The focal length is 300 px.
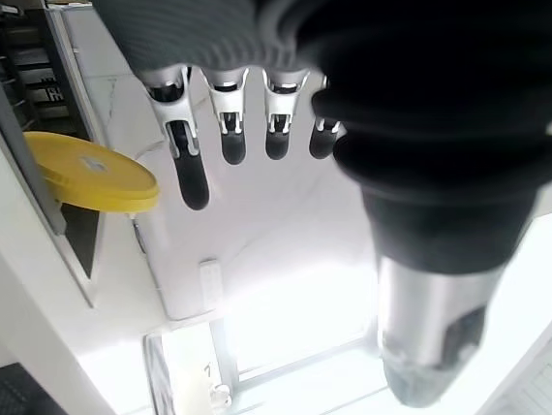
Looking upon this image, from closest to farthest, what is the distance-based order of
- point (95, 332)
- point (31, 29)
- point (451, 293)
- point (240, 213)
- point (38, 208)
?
point (451, 293), point (38, 208), point (95, 332), point (31, 29), point (240, 213)

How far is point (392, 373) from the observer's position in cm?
7.9

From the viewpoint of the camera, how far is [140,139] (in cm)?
74.0

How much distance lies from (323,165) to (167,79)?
2.939 ft

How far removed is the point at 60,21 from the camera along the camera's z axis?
560 millimetres

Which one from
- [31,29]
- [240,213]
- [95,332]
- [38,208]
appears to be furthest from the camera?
[240,213]

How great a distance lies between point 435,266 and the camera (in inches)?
2.35

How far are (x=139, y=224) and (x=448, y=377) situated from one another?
0.877 meters

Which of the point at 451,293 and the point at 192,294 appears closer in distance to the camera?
the point at 451,293

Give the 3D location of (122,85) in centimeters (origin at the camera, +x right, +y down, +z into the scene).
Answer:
(-33.8, -26.6, 67.7)

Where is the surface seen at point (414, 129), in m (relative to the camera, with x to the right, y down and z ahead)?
(0.023, -0.013, 0.051)

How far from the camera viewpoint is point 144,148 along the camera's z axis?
0.754 metres

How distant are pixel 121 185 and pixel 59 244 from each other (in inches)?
4.59

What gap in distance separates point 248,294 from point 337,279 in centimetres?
39.5

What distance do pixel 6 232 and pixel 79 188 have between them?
0.449ft

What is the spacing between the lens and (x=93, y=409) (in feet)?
1.061

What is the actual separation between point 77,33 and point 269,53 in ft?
2.402

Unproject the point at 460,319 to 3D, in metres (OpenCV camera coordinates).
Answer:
(0.041, 0.025, 0.066)

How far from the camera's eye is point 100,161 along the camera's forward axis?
0.441m

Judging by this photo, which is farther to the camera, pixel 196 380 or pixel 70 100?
pixel 196 380

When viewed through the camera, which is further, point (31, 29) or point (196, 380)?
point (196, 380)

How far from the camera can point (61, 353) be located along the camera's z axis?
27.2 centimetres

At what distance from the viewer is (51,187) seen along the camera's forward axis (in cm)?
34.1
